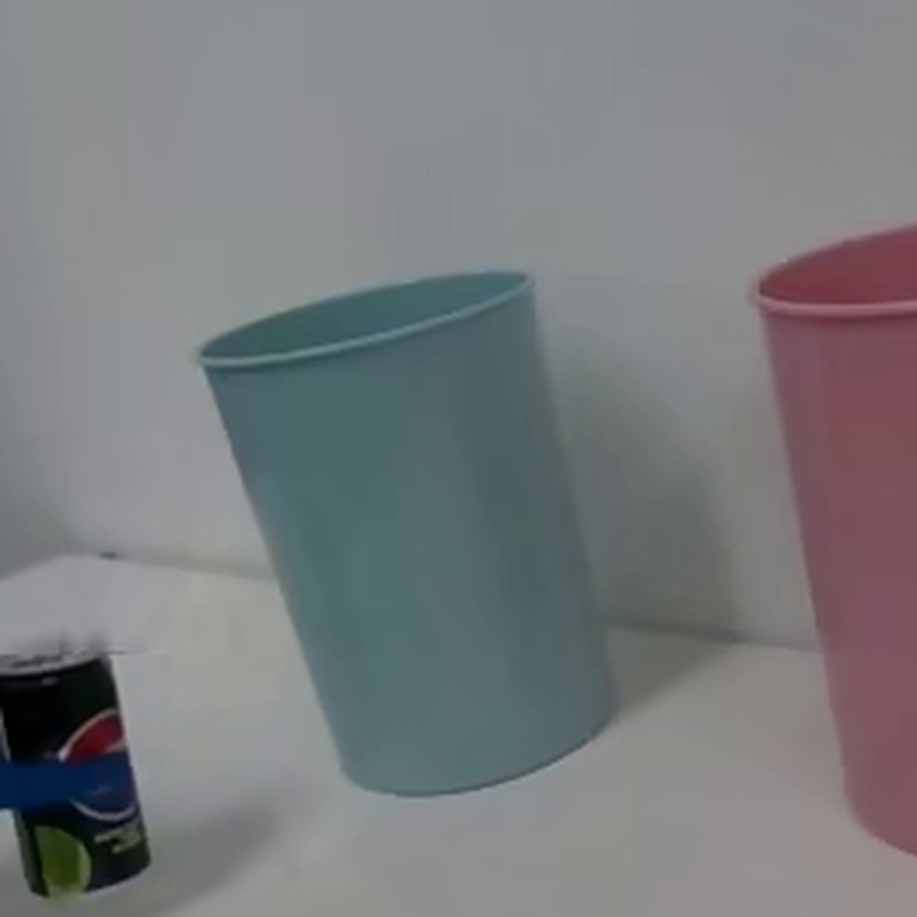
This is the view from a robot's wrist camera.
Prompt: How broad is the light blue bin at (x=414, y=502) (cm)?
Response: 13.8 cm.

